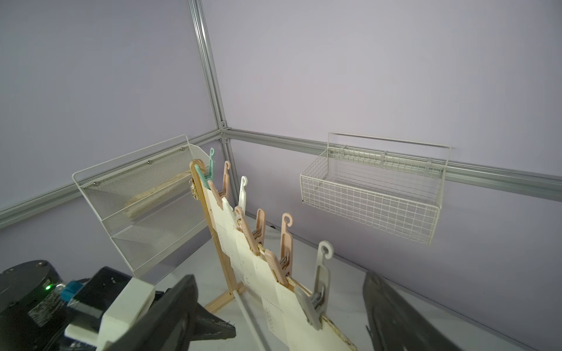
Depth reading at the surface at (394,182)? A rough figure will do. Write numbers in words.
five hundred millimetres
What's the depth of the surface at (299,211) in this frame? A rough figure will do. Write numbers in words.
seven hundred seventy-five millimetres
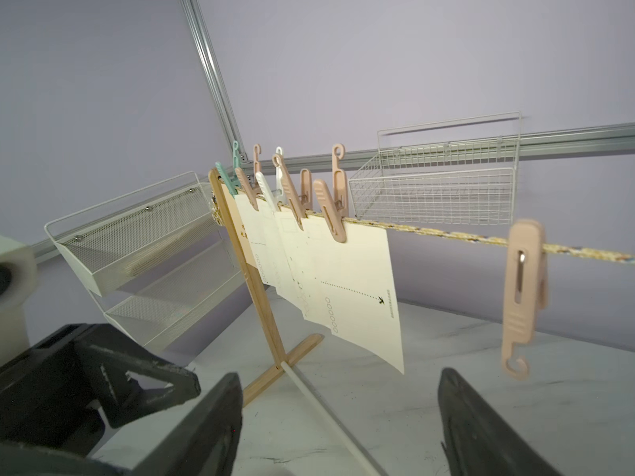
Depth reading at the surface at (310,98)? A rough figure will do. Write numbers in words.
six hundred fifty-one millimetres
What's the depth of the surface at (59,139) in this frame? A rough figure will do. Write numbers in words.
five hundred sixty-six millimetres
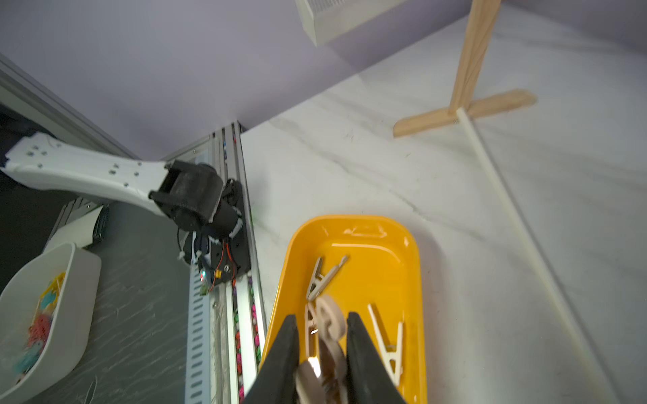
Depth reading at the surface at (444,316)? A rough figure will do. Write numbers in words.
two hundred seventy-one millimetres
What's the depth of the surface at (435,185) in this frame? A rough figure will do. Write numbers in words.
three hundred fifty-eight millimetres
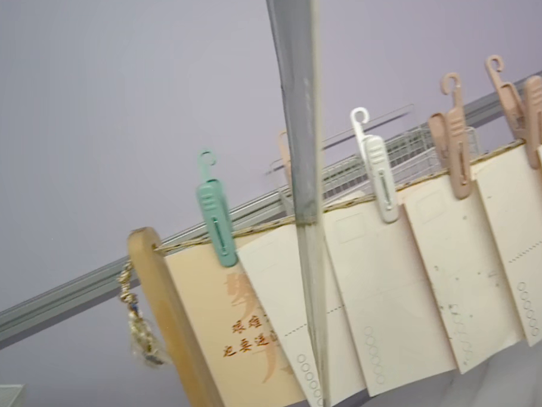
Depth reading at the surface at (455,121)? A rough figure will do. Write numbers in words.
two hundred forty-eight millimetres
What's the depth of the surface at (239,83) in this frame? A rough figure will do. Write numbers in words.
six hundred seven millimetres
